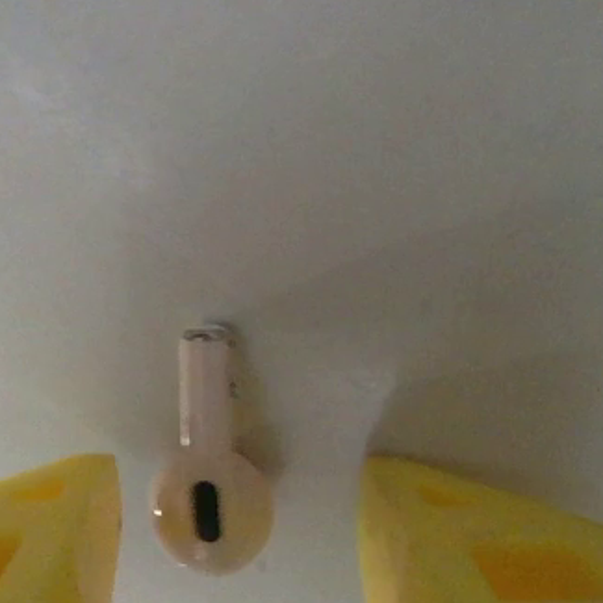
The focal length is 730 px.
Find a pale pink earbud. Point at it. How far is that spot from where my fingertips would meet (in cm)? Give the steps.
Where the fingertips would meet: at (240, 489), depth ~ 9.4 cm
Pale pink earbud: at (206, 488), depth ~ 8.9 cm
Forward = object depth - fingertip depth = 8.9 - 9.4 = -0.5 cm
Right of the fingertips ~ -0.4 cm
Down from the fingertips ~ -0.2 cm
Distance = sqrt(forward**2 + right**2 + down**2) = sqrt((-0.5)**2 + (-0.4)**2 + (-0.2)**2) = 0.7 cm
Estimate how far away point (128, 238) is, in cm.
8.6
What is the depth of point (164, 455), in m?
0.099
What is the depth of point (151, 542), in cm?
10.6
